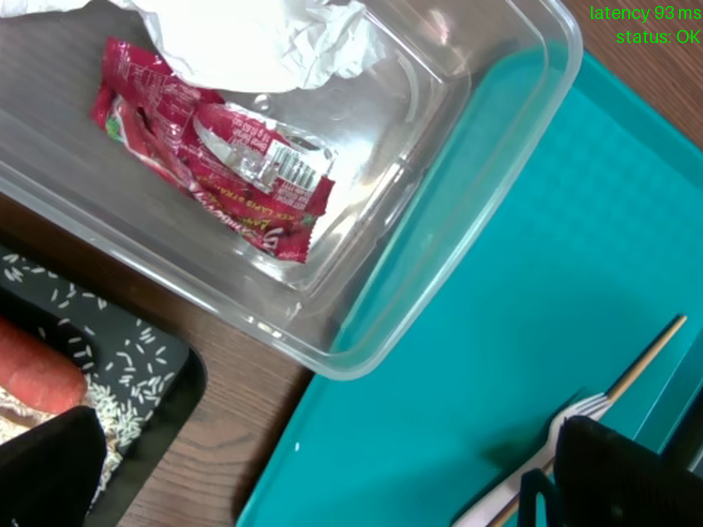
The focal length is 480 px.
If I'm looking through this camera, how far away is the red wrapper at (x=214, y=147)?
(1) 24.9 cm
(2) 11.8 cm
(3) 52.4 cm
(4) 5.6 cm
(1) 24.9 cm
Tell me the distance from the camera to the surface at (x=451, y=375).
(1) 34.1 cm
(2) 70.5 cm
(1) 34.1 cm
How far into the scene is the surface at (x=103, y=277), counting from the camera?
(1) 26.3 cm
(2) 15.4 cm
(1) 26.3 cm
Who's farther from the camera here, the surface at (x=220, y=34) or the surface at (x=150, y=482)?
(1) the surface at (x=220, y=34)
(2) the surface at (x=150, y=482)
(2) the surface at (x=150, y=482)
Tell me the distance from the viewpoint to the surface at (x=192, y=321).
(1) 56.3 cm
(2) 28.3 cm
(2) 28.3 cm
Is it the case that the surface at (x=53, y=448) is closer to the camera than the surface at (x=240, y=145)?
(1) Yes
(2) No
(1) Yes
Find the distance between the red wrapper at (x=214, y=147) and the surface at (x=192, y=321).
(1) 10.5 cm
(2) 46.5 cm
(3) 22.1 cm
(1) 10.5 cm
